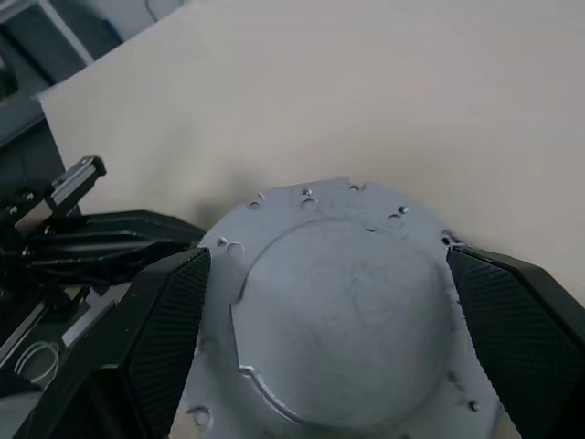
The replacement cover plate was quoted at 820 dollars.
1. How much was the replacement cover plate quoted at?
It was quoted at 820 dollars.
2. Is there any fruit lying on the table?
No, there's no fruit.
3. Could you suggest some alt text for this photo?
A round grey metal-looking part with holes around its rim sits between two black gripper fingers above a pale surface.
4. Which of these is closer to the viewer: point 334,214 or point 55,252?
point 334,214
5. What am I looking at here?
It's a close-up of a grey disc-shaped part with a raised round centre, flanked by black gripper fingers, with a plain light surface behind it.
